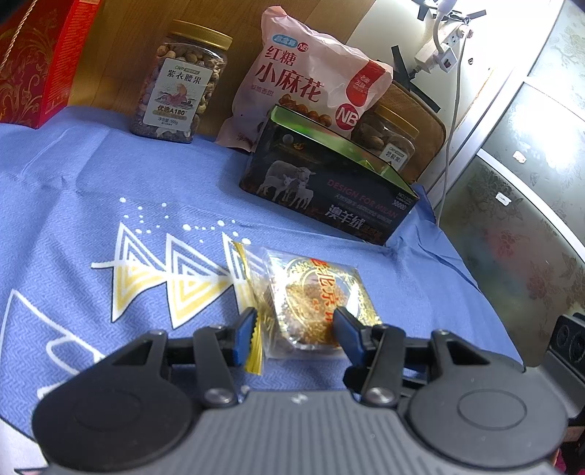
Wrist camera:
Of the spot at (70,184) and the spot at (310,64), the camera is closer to the spot at (70,184).
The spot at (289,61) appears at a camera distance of 315 mm.
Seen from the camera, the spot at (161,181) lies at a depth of 217 mm.
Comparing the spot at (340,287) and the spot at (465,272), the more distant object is the spot at (465,272).
